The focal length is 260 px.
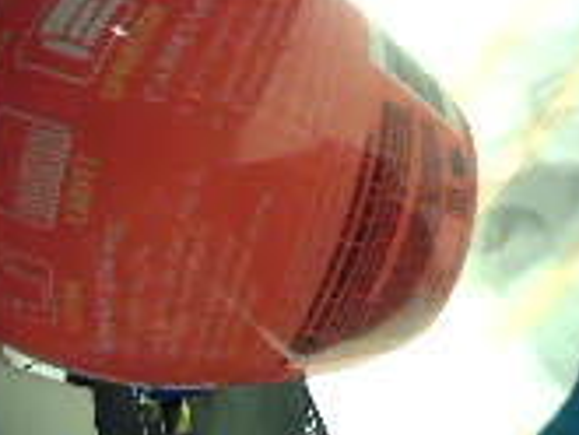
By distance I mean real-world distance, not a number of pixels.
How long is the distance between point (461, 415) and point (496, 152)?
0.163 meters

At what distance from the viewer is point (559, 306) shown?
3.09 inches

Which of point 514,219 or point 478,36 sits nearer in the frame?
point 514,219

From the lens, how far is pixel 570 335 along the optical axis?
0.233 feet

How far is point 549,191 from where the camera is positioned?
9.1 cm

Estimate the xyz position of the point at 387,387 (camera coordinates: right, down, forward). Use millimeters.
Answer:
(60, 122, 158)

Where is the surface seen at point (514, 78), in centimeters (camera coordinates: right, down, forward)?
(13.7, -9.1, 11.2)

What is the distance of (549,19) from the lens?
0.088 meters

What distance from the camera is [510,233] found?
108mm

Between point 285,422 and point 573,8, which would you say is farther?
point 285,422

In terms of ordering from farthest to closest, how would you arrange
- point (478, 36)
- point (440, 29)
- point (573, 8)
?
1. point (440, 29)
2. point (478, 36)
3. point (573, 8)

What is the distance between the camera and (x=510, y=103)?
0.375ft

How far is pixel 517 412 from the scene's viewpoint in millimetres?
83

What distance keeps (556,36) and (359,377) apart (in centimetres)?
28.6

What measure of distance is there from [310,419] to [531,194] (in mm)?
1034

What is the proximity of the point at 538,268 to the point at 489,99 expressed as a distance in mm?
113

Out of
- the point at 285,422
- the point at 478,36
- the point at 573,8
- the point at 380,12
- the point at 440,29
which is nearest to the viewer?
the point at 573,8

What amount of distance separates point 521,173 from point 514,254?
0.047 m

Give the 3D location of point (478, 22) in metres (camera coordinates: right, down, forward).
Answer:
(0.138, -0.158, 0.138)

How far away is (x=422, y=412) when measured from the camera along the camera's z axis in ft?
0.432

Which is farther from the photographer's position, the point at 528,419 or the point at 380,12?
the point at 380,12

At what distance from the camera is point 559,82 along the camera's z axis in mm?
86
